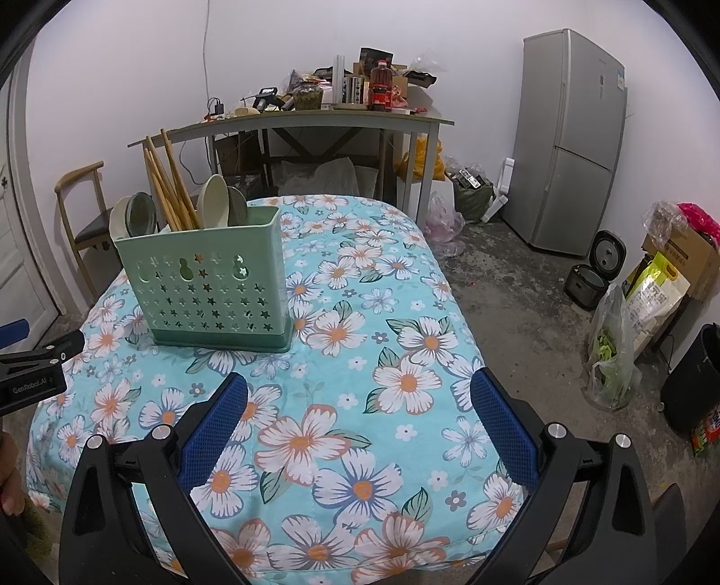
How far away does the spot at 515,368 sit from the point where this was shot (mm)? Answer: Roughly 885 mm.
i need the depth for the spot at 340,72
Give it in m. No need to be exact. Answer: 0.99 m or so.
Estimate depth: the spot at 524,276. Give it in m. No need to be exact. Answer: Looks like 1.38 m.
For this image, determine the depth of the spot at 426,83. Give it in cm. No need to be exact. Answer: Approximately 140 cm.
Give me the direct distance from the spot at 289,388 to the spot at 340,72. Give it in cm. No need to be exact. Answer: They're about 137 cm apart.
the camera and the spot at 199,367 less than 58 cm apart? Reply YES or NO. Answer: YES.
